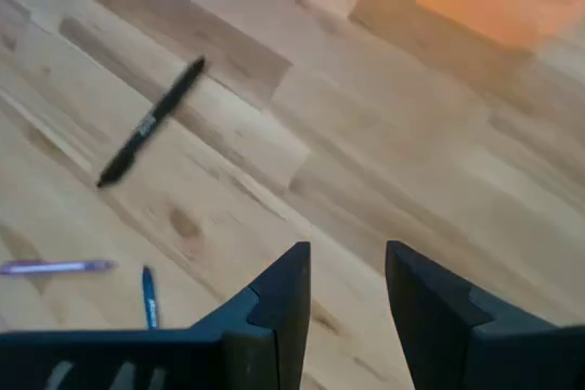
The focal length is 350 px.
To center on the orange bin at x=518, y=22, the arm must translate right.
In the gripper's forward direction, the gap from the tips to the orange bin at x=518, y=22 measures 14.5 cm.
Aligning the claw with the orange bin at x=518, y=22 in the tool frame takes 11.3 cm to the right and 8.1 cm up.
